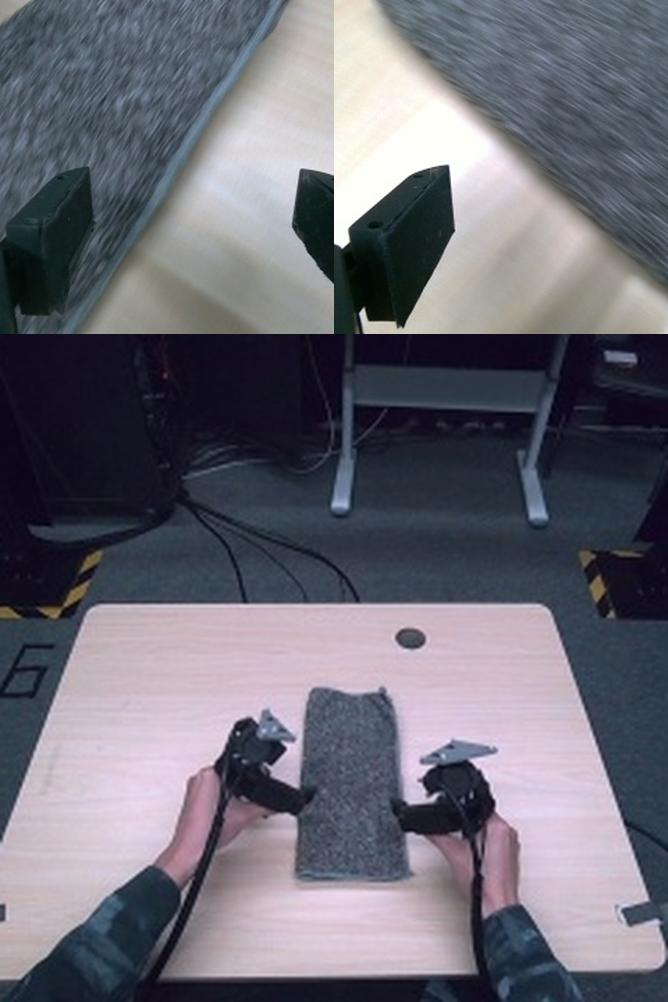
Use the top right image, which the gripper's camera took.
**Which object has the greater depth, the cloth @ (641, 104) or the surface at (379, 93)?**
surface at (379, 93)

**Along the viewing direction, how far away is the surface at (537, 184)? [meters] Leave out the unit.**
0.140

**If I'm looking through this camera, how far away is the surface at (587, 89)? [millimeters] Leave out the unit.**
153

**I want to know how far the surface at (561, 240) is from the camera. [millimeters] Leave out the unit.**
130

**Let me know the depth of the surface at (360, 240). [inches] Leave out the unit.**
2.6

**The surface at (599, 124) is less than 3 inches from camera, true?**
No.

